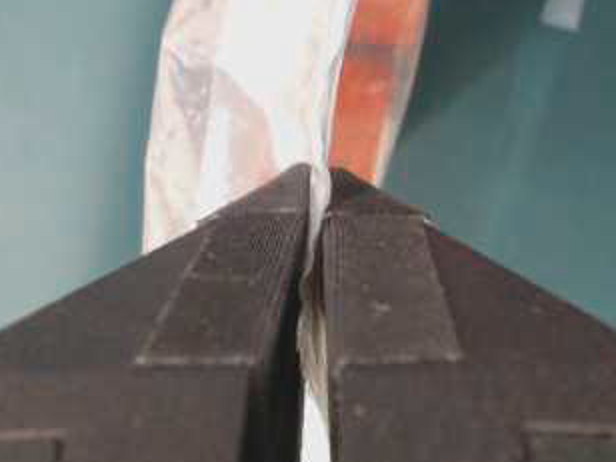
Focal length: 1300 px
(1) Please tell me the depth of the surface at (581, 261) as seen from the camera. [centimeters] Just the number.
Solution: 33.8
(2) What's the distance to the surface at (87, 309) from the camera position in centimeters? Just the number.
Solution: 10.4
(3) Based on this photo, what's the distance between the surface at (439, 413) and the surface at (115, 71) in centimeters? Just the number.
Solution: 25.4
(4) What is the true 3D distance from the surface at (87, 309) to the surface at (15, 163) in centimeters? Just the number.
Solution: 24.1
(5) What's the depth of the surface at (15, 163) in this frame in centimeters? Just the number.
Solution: 33.7
